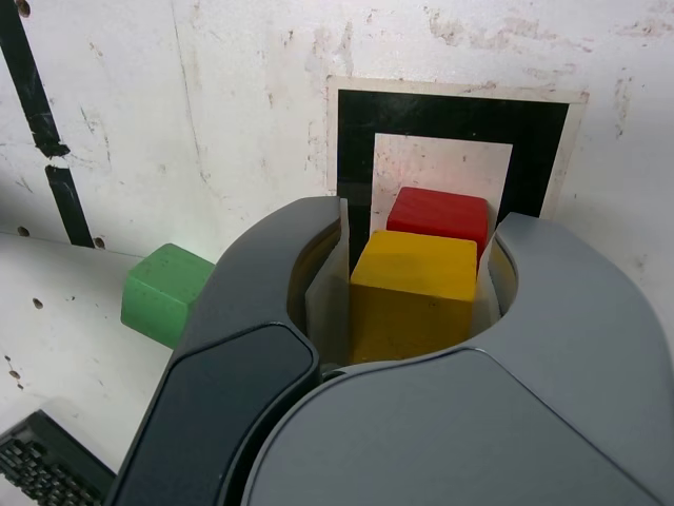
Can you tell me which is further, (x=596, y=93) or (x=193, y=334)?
(x=596, y=93)

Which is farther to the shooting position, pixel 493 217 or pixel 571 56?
pixel 493 217

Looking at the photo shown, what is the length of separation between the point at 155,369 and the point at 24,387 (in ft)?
0.59

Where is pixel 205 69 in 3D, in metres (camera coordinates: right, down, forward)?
(-0.062, -0.089, 0.198)

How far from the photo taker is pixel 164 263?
24.1 cm

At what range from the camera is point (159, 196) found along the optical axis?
24.2 centimetres

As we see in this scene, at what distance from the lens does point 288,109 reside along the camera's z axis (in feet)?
0.64

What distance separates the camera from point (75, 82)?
22.1 cm

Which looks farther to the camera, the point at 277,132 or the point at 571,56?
the point at 277,132

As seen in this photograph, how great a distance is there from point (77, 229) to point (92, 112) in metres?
0.09

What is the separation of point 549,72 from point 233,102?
0.14m

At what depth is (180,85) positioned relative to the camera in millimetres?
205

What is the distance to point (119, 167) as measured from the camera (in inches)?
9.43

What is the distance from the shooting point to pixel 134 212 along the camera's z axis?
0.830 ft

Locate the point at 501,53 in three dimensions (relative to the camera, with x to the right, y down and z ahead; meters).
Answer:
(0.067, -0.080, 0.162)

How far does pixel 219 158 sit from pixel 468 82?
0.13m

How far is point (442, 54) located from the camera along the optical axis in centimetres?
16.8

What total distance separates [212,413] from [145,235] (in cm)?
22.4

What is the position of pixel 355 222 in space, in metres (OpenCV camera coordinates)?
(0.011, -0.016, 0.216)

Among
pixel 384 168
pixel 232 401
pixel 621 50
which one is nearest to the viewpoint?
pixel 232 401

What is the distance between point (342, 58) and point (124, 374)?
0.30 meters

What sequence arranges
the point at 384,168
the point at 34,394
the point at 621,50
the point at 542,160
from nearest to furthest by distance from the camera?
the point at 621,50, the point at 542,160, the point at 384,168, the point at 34,394

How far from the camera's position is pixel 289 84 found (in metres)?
0.19
